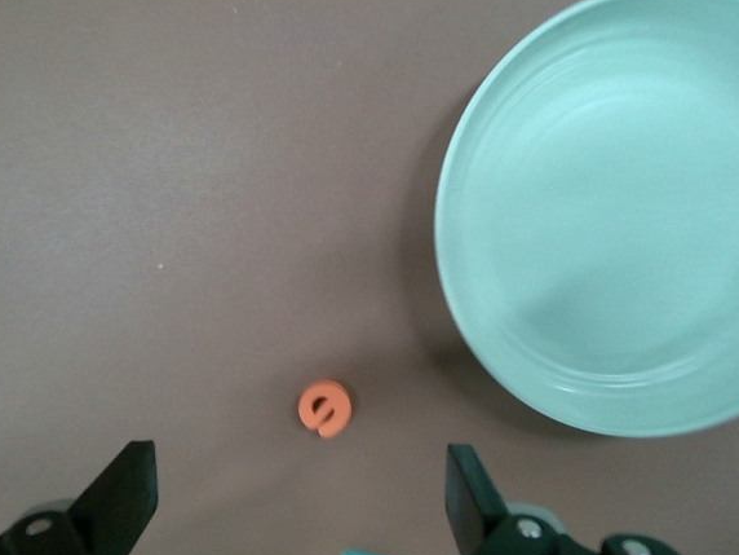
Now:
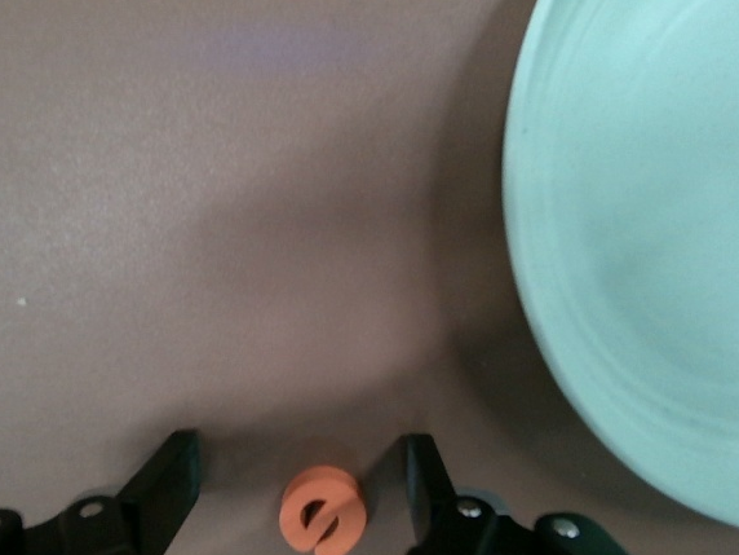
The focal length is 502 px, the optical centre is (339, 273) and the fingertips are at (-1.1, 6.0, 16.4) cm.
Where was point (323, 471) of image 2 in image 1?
[327, 382]
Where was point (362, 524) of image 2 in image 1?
[348, 414]
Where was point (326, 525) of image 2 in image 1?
[326, 413]
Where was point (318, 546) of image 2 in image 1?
[321, 426]
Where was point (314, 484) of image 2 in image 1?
[321, 387]
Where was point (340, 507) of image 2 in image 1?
[335, 403]
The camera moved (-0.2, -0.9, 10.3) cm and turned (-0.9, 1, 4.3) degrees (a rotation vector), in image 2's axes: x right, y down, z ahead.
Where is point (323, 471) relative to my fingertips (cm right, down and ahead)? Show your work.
Same point in image 1: (327, 382)
Lens distortion: small
Without the rotation = (327, 382) rotated by (0.9, -1, -4.3) degrees = (326, 375)
Shift in y = 375 - 471 = -96 px
Pixels from centre = 375 - 273 = 102 px
Depth = (focal length * move down - pixels from centre * move ahead) / shift = (502 * (-0.9) - 102 * 10.3) / (-96) = (-451.8 - 1050.6) / (-96) = -1502.4 / (-96) = 15.7 cm
Right of the camera = (x - centre x) * depth / focal length = (323 - 339) * 15.7 / 502 = -0.5 cm
Down from the camera = (y - centre y) * depth / focal length = (471 - 273) * 15.7 / 502 = 6.2 cm
From the fingertips = (right, down, depth) - fingertips = (-0.5, 6.2, 15.7) - (-1.1, 6.0, 16.4) = (0.6, 0.2, -0.7) cm
If I closed now, would that point be between the fingertips? yes
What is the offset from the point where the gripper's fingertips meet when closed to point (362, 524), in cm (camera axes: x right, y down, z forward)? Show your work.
Same point in image 1: (348, 414)
Lens distortion: small
Without the rotation = (348, 414) rotated by (0.9, -1, -4.3) degrees = (349, 405)
Shift in y = 405 - 524 = -119 px
Pixels from centre = 405 - 273 = 132 px
Depth = (focal length * move down - pixels from centre * move ahead) / shift = (502 * (-0.9) - 132 * 10.3) / (-119) = (-451.8 - 1359.6) / (-119) = -1811.4 / (-119) = 15.2 cm
Right of the camera = (x - centre x) * depth / focal length = (362 - 339) * 15.2 / 502 = 0.7 cm
Down from the camera = (y - centre y) * depth / focal length = (524 - 273) * 15.2 / 502 = 7.6 cm
From the fingertips = (right, down, depth) - fingertips = (0.7, 7.6, 15.2) - (-1.1, 6.0, 16.4) = (1.8, 1.6, -1.2) cm
If I closed now, would that point be between the fingertips? maybe
